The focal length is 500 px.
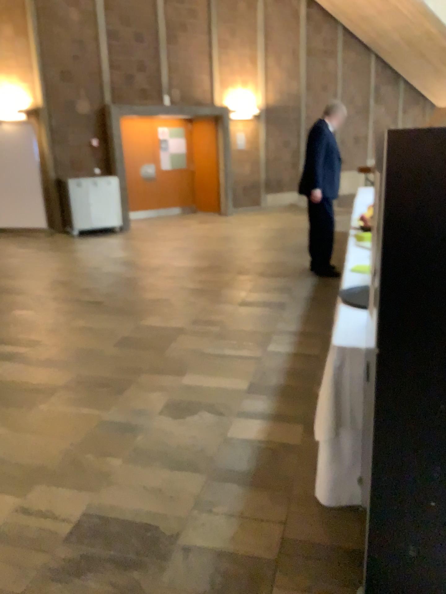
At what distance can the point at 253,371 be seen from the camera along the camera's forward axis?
3424mm

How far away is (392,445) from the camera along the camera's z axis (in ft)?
4.38

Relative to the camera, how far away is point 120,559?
6.24ft

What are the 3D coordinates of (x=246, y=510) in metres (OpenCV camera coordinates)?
(0.09, 0.92, 2.13)

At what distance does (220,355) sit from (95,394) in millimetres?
971

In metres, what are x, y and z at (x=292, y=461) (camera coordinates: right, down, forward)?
(0.34, 0.81, 2.44)

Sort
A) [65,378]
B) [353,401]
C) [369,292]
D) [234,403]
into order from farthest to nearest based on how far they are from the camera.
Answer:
[65,378] > [234,403] > [353,401] > [369,292]

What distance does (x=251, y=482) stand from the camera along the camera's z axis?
7.58 feet

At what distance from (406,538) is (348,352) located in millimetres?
733

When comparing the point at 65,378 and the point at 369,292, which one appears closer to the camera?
the point at 369,292

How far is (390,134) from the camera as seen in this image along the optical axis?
3.90ft

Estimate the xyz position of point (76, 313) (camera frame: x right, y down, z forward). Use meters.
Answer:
(-1.38, 0.17, 4.68)

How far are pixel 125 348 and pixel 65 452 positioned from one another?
4.47 feet

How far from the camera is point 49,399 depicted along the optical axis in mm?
3146

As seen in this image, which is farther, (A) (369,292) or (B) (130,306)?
(B) (130,306)

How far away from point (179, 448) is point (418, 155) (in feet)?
6.44

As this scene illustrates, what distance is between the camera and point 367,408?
1.54 meters

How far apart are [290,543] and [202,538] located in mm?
347

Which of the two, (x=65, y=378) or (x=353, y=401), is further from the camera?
(x=65, y=378)

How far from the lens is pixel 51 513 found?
2.16 m

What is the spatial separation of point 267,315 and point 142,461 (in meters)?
2.23

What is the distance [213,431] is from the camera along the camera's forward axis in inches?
108

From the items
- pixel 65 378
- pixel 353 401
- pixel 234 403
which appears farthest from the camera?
pixel 65 378
